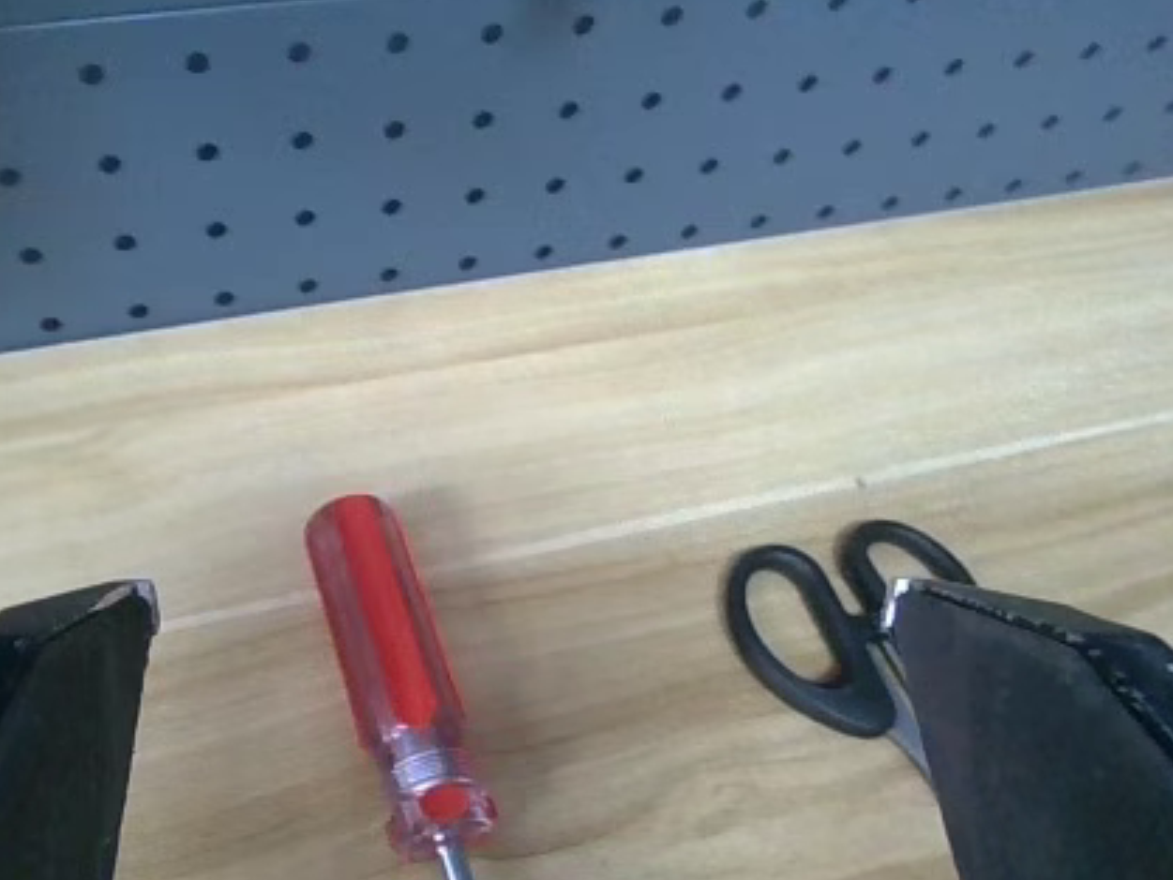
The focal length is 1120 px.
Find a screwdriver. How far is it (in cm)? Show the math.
Pixel: (375, 605)
Opposite edges: (393, 841), (494, 808)
Size in the image = √((494 - 393)² + (841 - 808)²) = 106 px
Physical size ≈ 2.2 cm
Distance = focal length × physical size / size in the image = 1120 × 2.2 / 106 = 23.2 cm
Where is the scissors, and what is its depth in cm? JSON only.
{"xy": [864, 701], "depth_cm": 25.0}
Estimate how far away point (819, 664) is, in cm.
26.5
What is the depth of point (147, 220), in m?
0.32
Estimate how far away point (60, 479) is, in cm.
28.7
